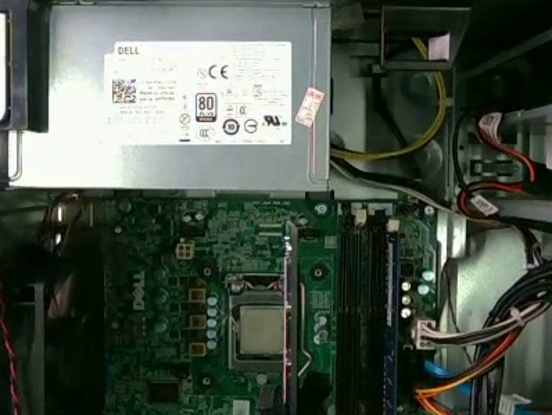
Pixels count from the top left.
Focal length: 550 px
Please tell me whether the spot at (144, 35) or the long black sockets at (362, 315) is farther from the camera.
long black sockets at (362, 315)
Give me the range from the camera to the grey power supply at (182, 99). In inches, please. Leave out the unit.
8.9
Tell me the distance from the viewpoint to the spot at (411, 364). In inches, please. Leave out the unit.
14.3
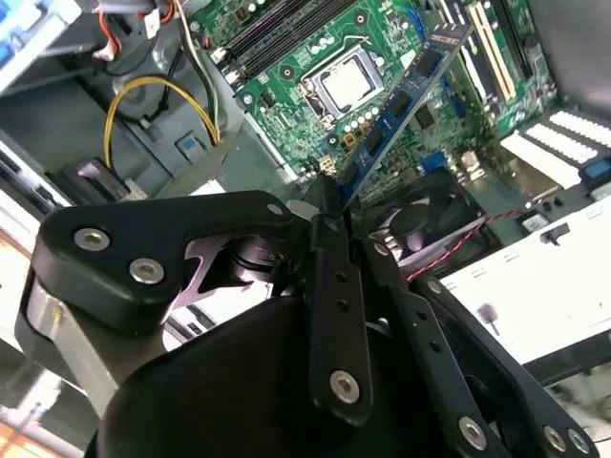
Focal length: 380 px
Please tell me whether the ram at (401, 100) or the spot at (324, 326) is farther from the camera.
ram at (401, 100)
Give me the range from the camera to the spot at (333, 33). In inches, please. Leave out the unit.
12.5
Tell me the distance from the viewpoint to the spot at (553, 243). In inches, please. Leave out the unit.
9.3
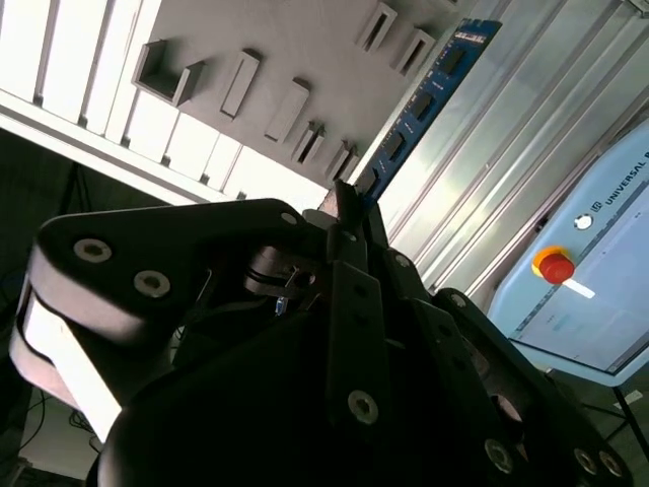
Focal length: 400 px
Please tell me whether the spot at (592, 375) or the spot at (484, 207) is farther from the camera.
spot at (592, 375)
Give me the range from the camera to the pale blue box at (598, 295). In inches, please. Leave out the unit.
16.9
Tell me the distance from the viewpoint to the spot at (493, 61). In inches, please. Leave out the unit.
13.5
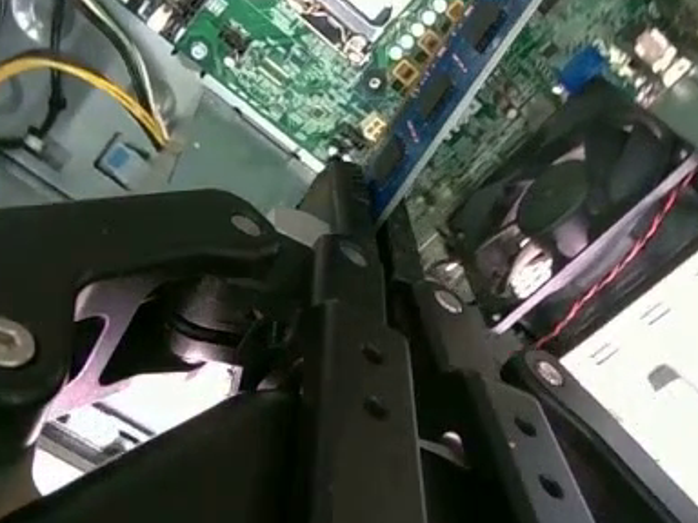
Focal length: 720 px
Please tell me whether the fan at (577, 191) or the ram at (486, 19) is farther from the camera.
fan
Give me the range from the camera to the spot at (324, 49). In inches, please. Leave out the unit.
13.8
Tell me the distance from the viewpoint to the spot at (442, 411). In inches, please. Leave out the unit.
4.0
